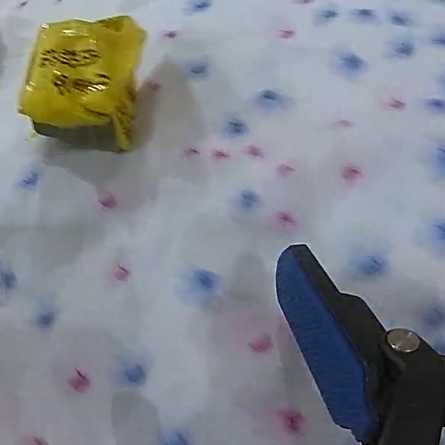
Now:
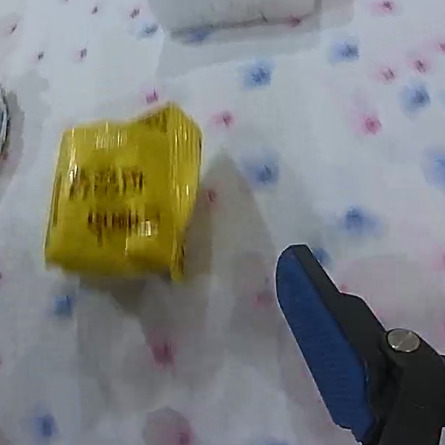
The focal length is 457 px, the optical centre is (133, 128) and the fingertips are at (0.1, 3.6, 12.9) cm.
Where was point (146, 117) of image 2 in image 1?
[104, 20]
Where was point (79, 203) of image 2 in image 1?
[47, 71]
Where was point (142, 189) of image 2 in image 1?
[97, 62]
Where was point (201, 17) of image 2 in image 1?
out of view
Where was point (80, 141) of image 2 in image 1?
[51, 32]
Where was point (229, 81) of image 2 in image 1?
[177, 9]
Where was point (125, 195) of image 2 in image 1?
[83, 66]
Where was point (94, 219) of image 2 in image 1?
[58, 80]
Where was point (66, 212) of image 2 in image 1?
[37, 78]
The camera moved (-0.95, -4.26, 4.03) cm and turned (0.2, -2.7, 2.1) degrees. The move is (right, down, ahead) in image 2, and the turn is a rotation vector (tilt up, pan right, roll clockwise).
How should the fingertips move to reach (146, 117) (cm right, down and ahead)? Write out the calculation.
In image 1: (104, 20)
Lens distortion: small
With the camera's turn undone = (104, 20) rotated by (-0.2, 2.7, -2.1) degrees = (122, 23)
Shift in y = 23 - 117 = -94 px
Pixels from centre = 23 - 128 = -105 px
Depth = (focal length · move down - pixels from centre · move ahead) / shift = (457 · (-4.26) - (-105) · 4.03) / (-94) = (-1946.82 - (-423.15)) / (-94) = -1523.67 / (-94) = 16.2 cm
Right of the camera = (x - centre x) · depth / focal length = (146 - 133) · 16.2 / 457 = 0.5 cm
Down from the camera = (y - centre y) · depth / focal length = (117 - 128) · 16.2 / 457 = -0.4 cm
From the fingertips = (right, down, depth) - fingertips = (0.5, -0.4, 16.2) - (0.1, 3.6, 12.9) = (0.4, -4.0, 3.3) cm
Between the fingers? no
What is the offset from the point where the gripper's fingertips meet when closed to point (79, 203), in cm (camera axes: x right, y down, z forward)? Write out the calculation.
In image 1: (47, 71)
Lens distortion: small
With the camera's turn undone = (47, 71) rotated by (-0.2, 2.7, -2.1) degrees = (67, 76)
Shift in y = 76 - 203 = -127 px
Pixels from centre = 76 - 128 = -52 px
Depth = (focal length · move down - pixels from centre · move ahead) / shift = (457 · (-4.26) - (-52) · 4.03) / (-127) = (-1946.82 - (-209.56)) / (-127) = -1737.26 / (-127) = 13.7 cm
Right of the camera = (x - centre x) · depth / focal length = (79 - 133) · 13.7 / 457 = -1.6 cm
Down from the camera = (y - centre y) · depth / focal length = (203 - 128) · 13.7 / 457 = 2.2 cm
From the fingertips = (right, down, depth) - fingertips = (-1.6, 2.2, 13.7) - (0.1, 3.6, 12.9) = (-1.7, -1.4, 0.8) cm
Between the fingers? maybe
